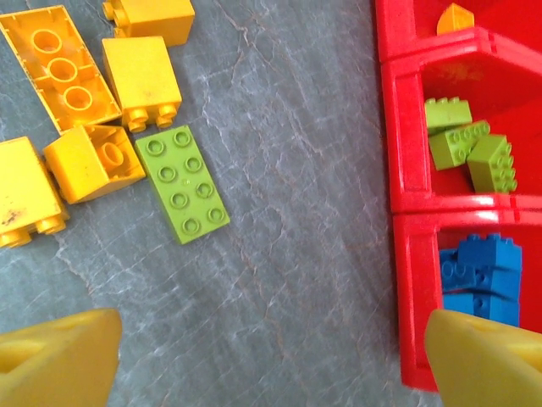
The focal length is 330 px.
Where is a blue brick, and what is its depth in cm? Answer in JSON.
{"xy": [494, 252], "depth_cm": 24.1}
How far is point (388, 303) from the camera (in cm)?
26.4
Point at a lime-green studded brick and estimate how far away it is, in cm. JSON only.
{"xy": [170, 154], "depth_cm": 18.8}
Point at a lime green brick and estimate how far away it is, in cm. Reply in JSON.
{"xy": [489, 161], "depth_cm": 27.8}
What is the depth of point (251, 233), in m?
0.223
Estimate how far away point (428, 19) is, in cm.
33.5
